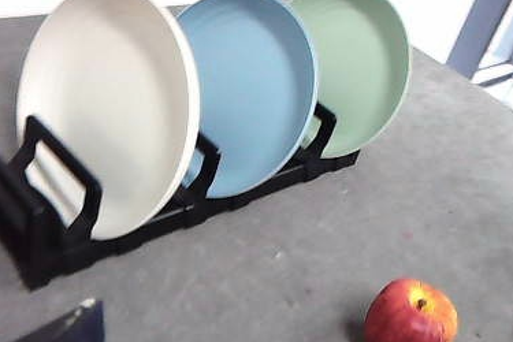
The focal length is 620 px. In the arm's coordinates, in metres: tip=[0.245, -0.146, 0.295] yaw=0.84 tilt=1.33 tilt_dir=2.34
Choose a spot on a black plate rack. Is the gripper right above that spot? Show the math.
Black plate rack: pixel (17, 222)
Spot straight below the gripper: below the image
Offset right in the image ~ -0.163 m
Offset up in the image ~ 0.277 m
Image right, in the arm's axes = (cos(yaw), sin(yaw)) = (cos(0.84), sin(0.84)) = (0.667, 0.745)
Image up, in the arm's axes = (-sin(yaw), cos(yaw)) = (-0.745, 0.667)
Move = offset right * image right + offset up * image up = -0.163 * (0.667, 0.745) + 0.277 * (-0.745, 0.667) = (-0.315, 0.063) m
Goal = tip + move = (0.245, -0.146) + (-0.315, 0.063) = (-0.070, -0.083) m
Length of the move = sqrt((-0.315)**2 + 0.063**2) = 0.321 m
Lined up (within 0.02 m)? 0.321 >= 0.02, so no
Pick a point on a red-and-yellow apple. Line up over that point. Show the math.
Red-and-yellow apple: pixel (411, 327)
Spot straight below the gripper: below the image
Offset right in the image ~ 0.142 m
Offset up in the image ~ 0.237 m
Image right, in the arm's axes = (cos(yaw), sin(yaw)) = (cos(0.84), sin(0.84)) = (0.667, 0.745)
Image up, in the arm's axes = (-sin(yaw), cos(yaw)) = (-0.745, 0.667)
Move = offset right * image right + offset up * image up = 0.142 * (0.667, 0.745) + 0.237 * (-0.745, 0.667) = (-0.082, 0.264) m
Goal = tip + move = (0.245, -0.146) + (-0.082, 0.264) = (0.163, 0.118) m
Length of the move = sqrt((-0.082)**2 + 0.264**2) = 0.276 m
Lined up already (within 0.02 m)? 0.276 >= 0.02, so no
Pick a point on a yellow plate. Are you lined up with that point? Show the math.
Yellow plate: pixel (108, 103)
Spot straight below the gripper: below the image
Offset right in the image ~ -0.128 m
Offset up in the image ~ 0.386 m
Image right, in the arm's axes = (cos(yaw), sin(yaw)) = (cos(0.84), sin(0.84)) = (0.667, 0.745)
Image up, in the arm's axes = (-sin(yaw), cos(yaw)) = (-0.745, 0.667)
Move = offset right * image right + offset up * image up = -0.128 * (0.667, 0.745) + 0.386 * (-0.745, 0.667) = (-0.373, 0.162) m
Goal = tip + move = (0.245, -0.146) + (-0.373, 0.162) = (-0.128, 0.016) m
Length of the move = sqrt((-0.373)**2 + 0.162**2) = 0.407 m
Lined up (within 0.02 m)? 0.407 >= 0.02, so no
